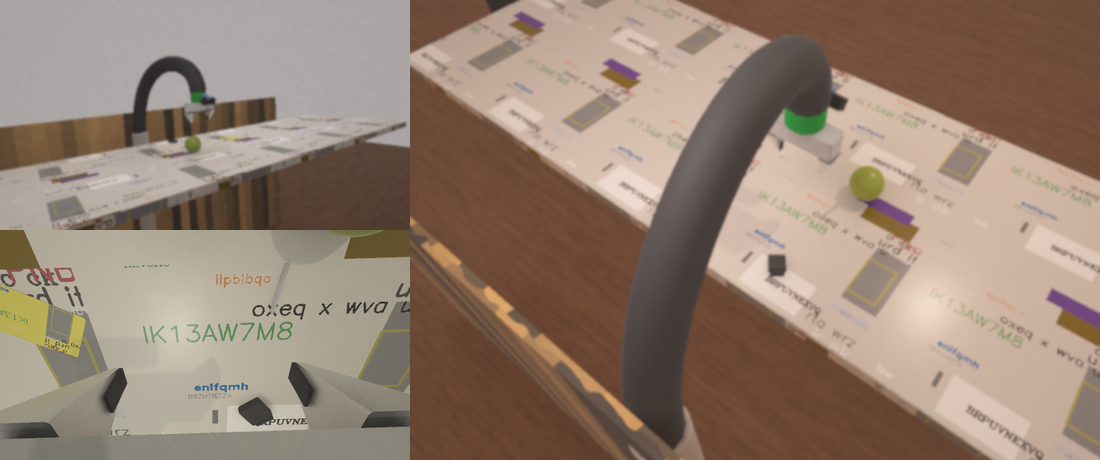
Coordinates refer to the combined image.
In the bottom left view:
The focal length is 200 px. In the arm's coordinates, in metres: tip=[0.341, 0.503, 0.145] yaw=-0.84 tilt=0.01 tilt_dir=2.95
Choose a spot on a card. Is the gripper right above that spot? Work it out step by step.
Card: at (40, 322)
Where the gripper would land: (205, 302)
Gap right in the picture ≈ -0.166 m
Gap up in the picture ≈ -0.014 m
Picture right, in the arm's axes = (cos(yaw), sin(yaw)) = (cos(-0.84), sin(-0.84)) = (0.667, -0.745)
Picture up, in the arm's axes = (-sin(yaw), cos(yaw)) = (0.745, 0.667)
Move = gap right × picture right + gap up × picture up = -0.166 × (0.667, -0.745) + (-0.014) × (0.745, 0.667) = (-0.121, 0.114) m
Target = tip + move = (0.341, 0.503) + (-0.121, 0.114) = (0.220, 0.617) m
Length of the move = √((-0.121)² + 0.114²) = 0.166 m
Lined up (within 0.02 m)? 0.166 ≥ 0.02, so no
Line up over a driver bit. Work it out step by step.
Driver bit: at (280, 287)
Where the gripper would land: (205, 302)
Gap right in the picture ≈ 0.068 m
Gap up in the picture ≈ 0.013 m
Picture right, in the arm's axes = (cos(yaw), sin(yaw)) = (cos(-0.84), sin(-0.84)) = (0.667, -0.745)
Picture up, in the arm's axes = (-sin(yaw), cos(yaw)) = (0.745, 0.667)
Move = gap right × picture right + gap up × picture up = 0.068 × (0.667, -0.745) + 0.013 × (0.745, 0.667) = (0.055, -0.042) m
Target = tip + move = (0.341, 0.503) + (0.055, -0.042) = (0.396, 0.461) m
Length of the move = √(0.055² + (-0.042)²) = 0.069 m
Lined up before the move (within 0.02 m)? 0.069 ≥ 0.02, so no
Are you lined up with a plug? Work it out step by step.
Plug: at (256, 412)
Where the gripper would land: (205, 302)
Gap right in the picture ≈ 0.060 m
Gap up in the picture ≈ -0.145 m
Picture right, in the arm's axes = (cos(yaw), sin(yaw)) = (cos(-0.84), sin(-0.84)) = (0.667, -0.745)
Picture up, in the arm's axes = (-sin(yaw), cos(yaw)) = (0.745, 0.667)
Move = gap right × picture right + gap up × picture up = 0.060 × (0.667, -0.745) + (-0.145) × (0.745, 0.667) = (-0.068, -0.141) m
Target = tip + move = (0.341, 0.503) + (-0.068, -0.141) = (0.273, 0.362) m
Length of the move = √((-0.068)² + (-0.141)²) = 0.157 m
Lined up (within 0.02 m)? 0.157 ≥ 0.02, so no
